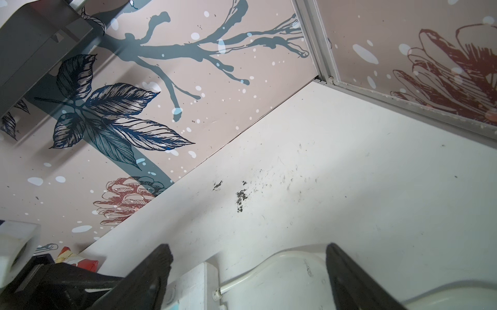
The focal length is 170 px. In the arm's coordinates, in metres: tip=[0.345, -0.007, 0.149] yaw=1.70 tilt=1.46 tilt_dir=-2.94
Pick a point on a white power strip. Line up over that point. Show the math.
White power strip: pixel (189, 293)
Going straight down, the gripper lands: below the picture
Error right in the picture ≈ -0.153 m
Error up in the picture ≈ 0.039 m
Picture right, in the arm's axes = (cos(yaw), sin(yaw)) = (cos(1.70), sin(1.70)) = (-0.129, 0.992)
Picture up, in the arm's axes = (-sin(yaw), cos(yaw)) = (-0.992, -0.129)
Move = error right · picture right + error up · picture up = -0.153 · (-0.129, 0.992) + 0.039 · (-0.992, -0.129) = (-0.019, -0.157) m
Goal = tip + move = (0.345, -0.007) + (-0.019, -0.157) = (0.326, -0.164) m
Length of the move = √((-0.019)² + (-0.157)²) = 0.158 m
Lined up already (within 0.02 m)? 0.158 ≥ 0.02, so no
